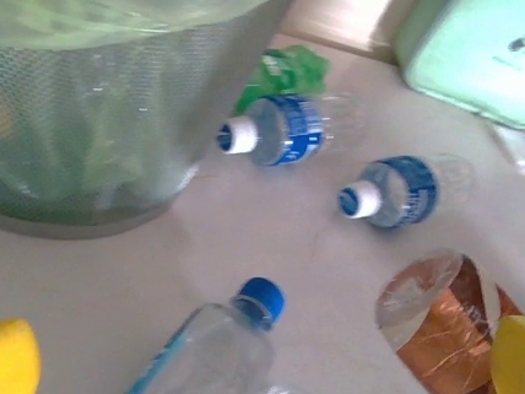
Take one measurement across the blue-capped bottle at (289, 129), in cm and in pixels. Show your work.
Real size ≈ 6.0 cm
Edge pixels: (289, 95), (289, 162)
Apparent size = 162 − 95 = 67 px
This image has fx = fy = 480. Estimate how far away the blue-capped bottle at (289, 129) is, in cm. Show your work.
Depth = focal length × real size ÷ apparent size = 480 × 6.0 ÷ 67 = 43.0 cm
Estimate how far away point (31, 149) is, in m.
0.27
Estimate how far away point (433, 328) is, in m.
0.22
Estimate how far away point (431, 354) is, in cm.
22.0
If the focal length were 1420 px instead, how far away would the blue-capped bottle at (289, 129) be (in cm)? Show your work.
Depth = focal length × real size ÷ apparent size = 1420 × 6.0 ÷ 67 = 127.2 cm
